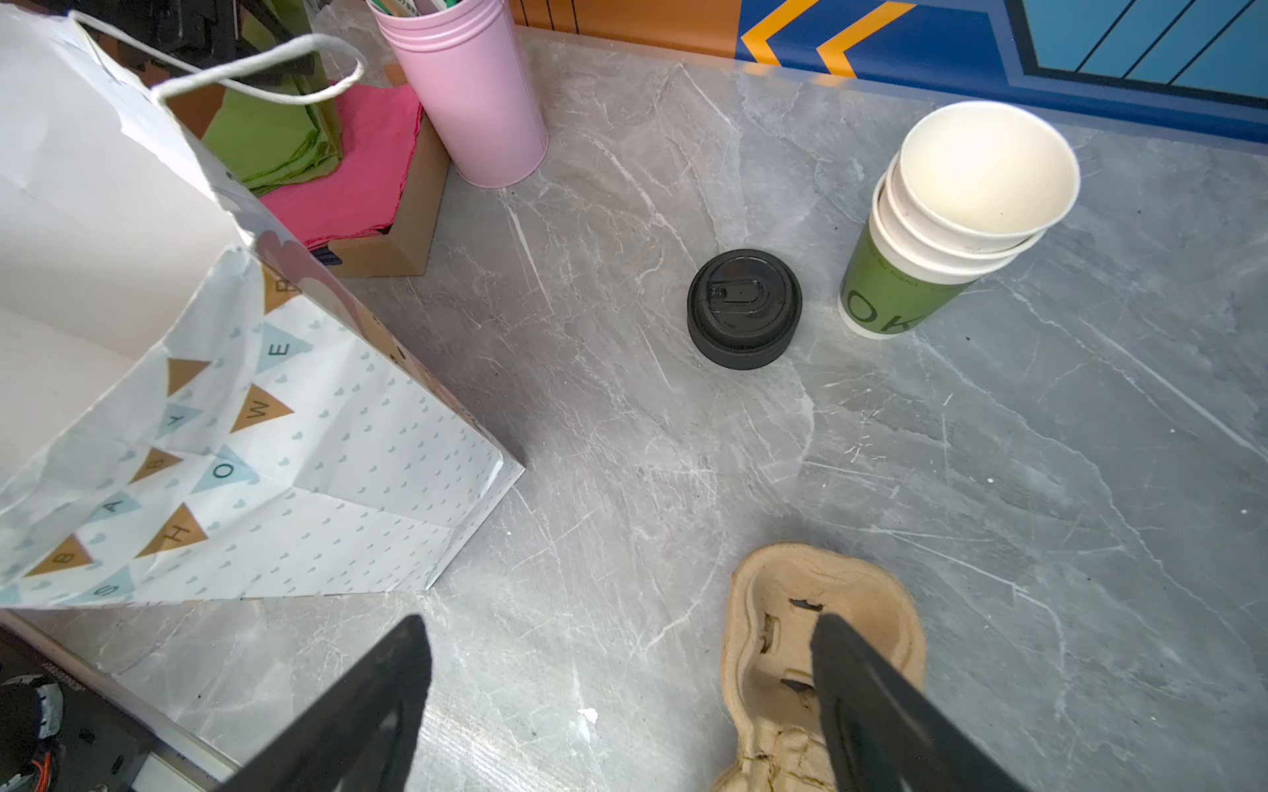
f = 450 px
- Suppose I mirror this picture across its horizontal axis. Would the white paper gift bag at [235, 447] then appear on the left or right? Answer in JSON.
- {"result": "left"}
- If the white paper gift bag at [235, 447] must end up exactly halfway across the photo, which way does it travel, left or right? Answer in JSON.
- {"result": "right"}
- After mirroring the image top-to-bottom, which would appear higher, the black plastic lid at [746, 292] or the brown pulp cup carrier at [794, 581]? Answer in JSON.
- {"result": "the brown pulp cup carrier"}
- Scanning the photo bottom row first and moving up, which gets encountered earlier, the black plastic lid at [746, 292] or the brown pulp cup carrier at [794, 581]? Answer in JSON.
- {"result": "the brown pulp cup carrier"}
